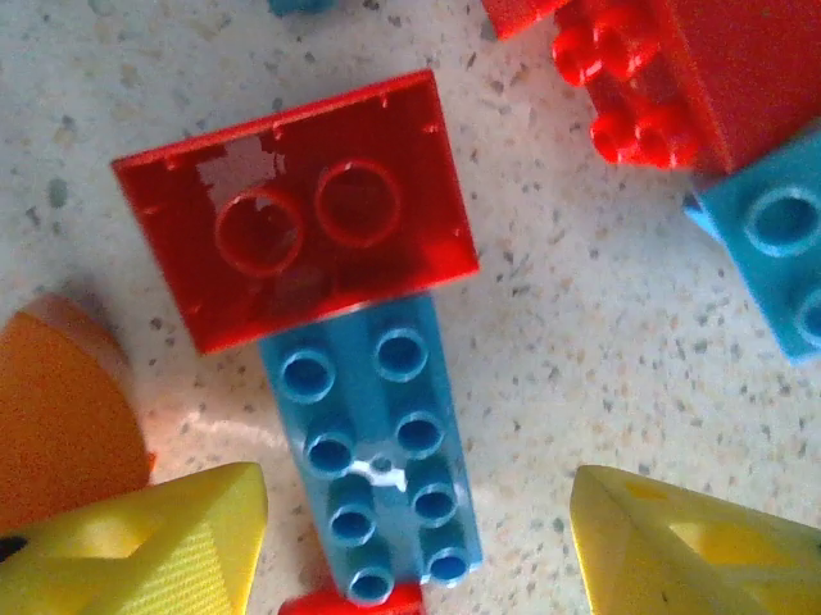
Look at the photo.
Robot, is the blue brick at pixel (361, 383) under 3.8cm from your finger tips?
yes
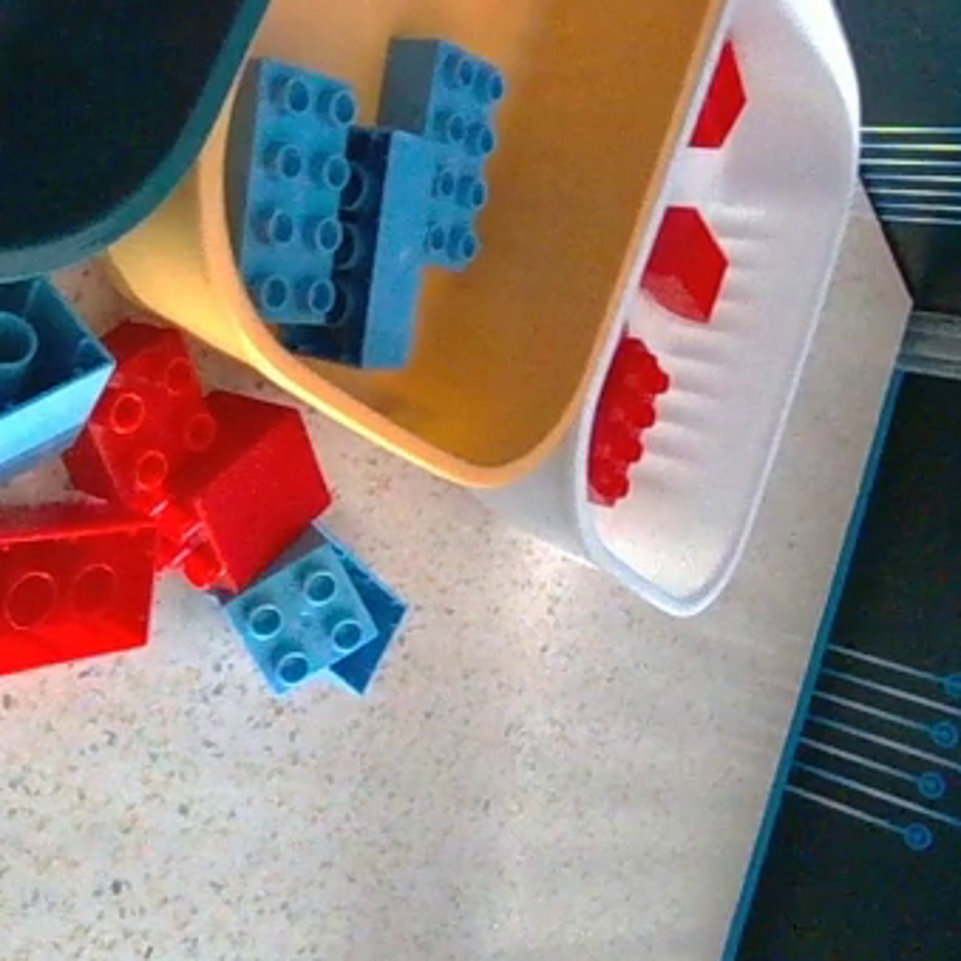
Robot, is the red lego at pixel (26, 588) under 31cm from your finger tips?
yes
